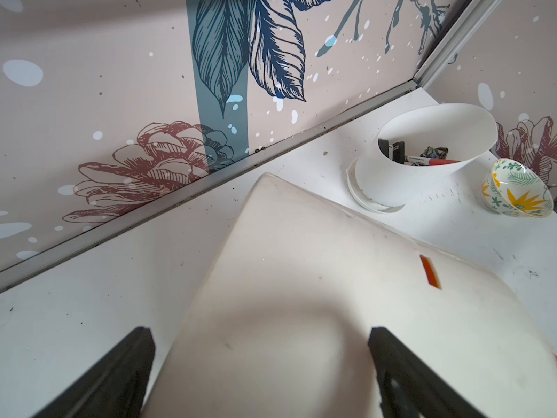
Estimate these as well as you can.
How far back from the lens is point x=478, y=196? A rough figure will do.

In this image, the depth of point x=478, y=196 is roughly 21 inches.

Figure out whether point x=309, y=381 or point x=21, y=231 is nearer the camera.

Between point x=309, y=381 and point x=21, y=231, the nearer to the camera turns out to be point x=309, y=381.

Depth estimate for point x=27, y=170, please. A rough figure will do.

The estimated depth of point x=27, y=170 from the camera is 9 inches.

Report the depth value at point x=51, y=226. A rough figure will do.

The camera is separated from point x=51, y=226 by 12 inches.

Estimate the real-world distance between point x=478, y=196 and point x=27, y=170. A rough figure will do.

The straight-line distance between point x=478, y=196 and point x=27, y=170 is 30 inches.

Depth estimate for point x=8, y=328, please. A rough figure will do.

The depth of point x=8, y=328 is 10 inches.

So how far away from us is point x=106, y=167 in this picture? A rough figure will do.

The estimated depth of point x=106, y=167 from the camera is 12 inches.

